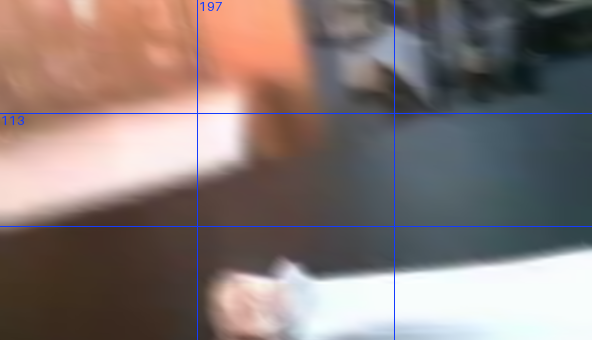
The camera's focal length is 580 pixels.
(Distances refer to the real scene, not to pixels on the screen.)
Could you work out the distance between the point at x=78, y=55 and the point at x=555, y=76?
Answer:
The point at x=555, y=76 lies at a distance from the point at x=78, y=55 of about 299.4 centimeters.
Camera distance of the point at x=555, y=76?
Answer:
The point at x=555, y=76 has a depth from the camera of 353.3 centimeters.
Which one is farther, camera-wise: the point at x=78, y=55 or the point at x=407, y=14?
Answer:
For the point at x=78, y=55 versus the point at x=407, y=14, the deeper object is the point at x=407, y=14.
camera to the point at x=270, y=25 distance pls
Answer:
In this image, the depth of the point at x=270, y=25 is roughly 107.7 centimeters.
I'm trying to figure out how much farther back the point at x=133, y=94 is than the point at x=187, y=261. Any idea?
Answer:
Seen from the camera, the point at x=133, y=94 lies further off than the point at x=187, y=261 by about 90.4 centimeters.
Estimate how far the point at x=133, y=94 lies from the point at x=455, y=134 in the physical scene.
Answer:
The distance separating the point at x=455, y=134 and the point at x=133, y=94 is roughly 96.1 centimeters.
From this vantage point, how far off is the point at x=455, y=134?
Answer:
The point at x=455, y=134 appears at a camera distance of 57.7 centimeters.
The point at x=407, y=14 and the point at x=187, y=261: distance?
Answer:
A straight line from the point at x=407, y=14 to the point at x=187, y=261 would be 391.7 centimeters long.
